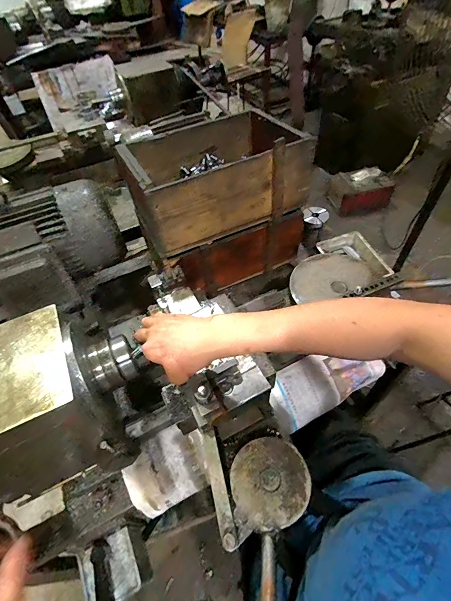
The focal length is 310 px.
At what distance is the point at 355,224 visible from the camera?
2156mm

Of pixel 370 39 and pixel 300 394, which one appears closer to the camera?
pixel 300 394

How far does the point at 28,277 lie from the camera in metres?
0.56

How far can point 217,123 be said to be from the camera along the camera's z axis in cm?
73.8

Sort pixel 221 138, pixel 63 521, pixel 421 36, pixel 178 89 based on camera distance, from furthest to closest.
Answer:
pixel 421 36
pixel 178 89
pixel 221 138
pixel 63 521

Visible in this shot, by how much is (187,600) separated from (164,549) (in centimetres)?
15.2

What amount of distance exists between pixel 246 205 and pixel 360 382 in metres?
0.42

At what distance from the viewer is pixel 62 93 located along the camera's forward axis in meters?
2.27

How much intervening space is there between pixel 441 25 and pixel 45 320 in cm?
194.9

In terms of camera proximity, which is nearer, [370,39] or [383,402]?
[383,402]

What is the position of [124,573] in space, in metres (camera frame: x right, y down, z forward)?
(-0.168, 0.454, 0.523)

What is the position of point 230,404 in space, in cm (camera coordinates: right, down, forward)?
(0.7, 14.4, 43.3)

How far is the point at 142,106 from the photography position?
3.881 ft

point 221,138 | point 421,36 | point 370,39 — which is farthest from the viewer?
point 370,39

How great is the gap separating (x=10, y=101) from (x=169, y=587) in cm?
291.1

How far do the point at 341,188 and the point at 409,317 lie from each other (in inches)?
79.47

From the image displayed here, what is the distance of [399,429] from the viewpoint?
1232mm

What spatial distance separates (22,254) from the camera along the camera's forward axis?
550 millimetres

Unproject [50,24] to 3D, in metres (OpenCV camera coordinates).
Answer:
(-1.155, -1.820, 2.075)

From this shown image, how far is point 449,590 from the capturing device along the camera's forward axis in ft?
0.65

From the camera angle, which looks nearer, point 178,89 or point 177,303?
point 177,303

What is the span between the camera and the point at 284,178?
25.06 inches

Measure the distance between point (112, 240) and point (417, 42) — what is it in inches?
78.87
